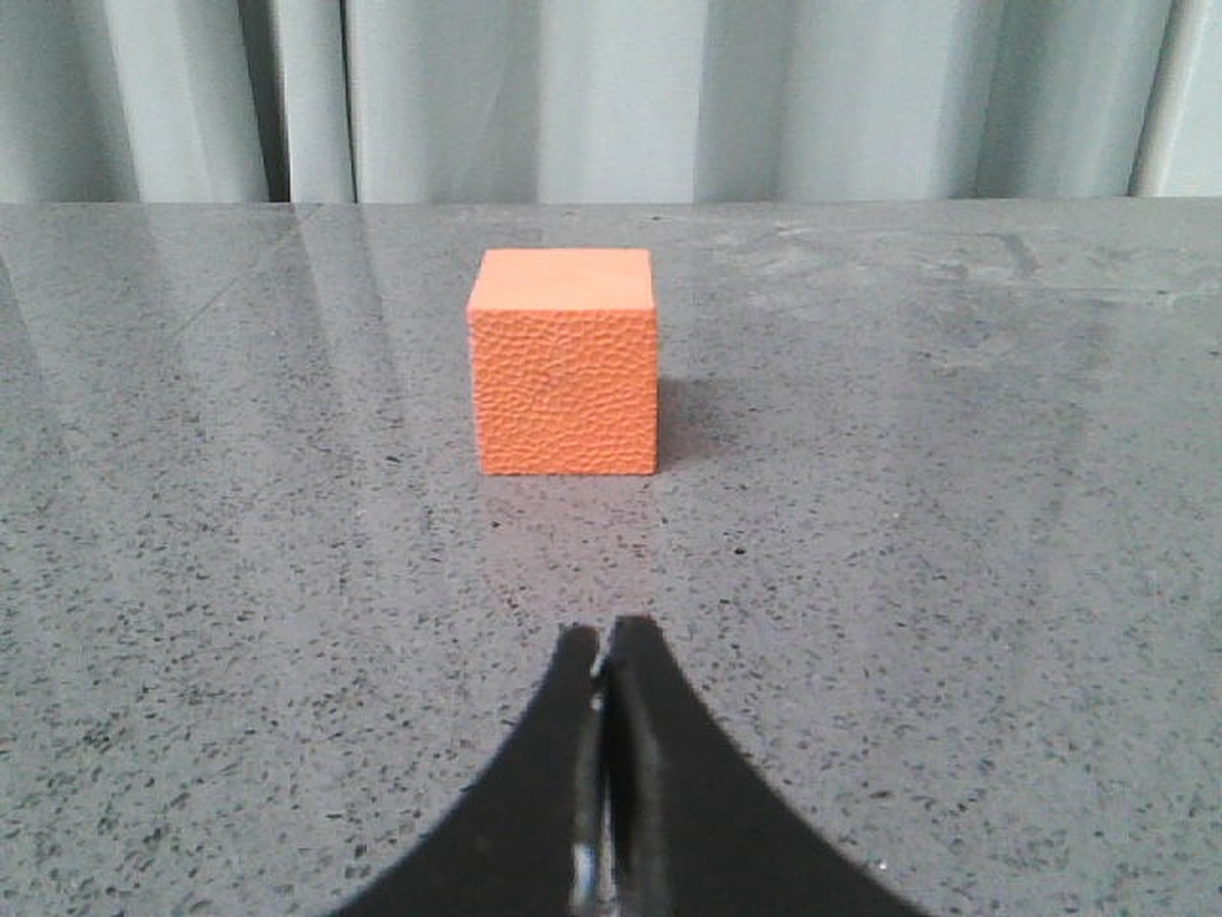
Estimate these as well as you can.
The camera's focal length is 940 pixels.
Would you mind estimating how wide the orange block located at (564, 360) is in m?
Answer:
approximately 0.058m
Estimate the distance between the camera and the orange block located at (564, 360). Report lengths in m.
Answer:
approximately 0.295m
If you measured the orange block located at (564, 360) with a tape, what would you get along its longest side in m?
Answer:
approximately 0.082m
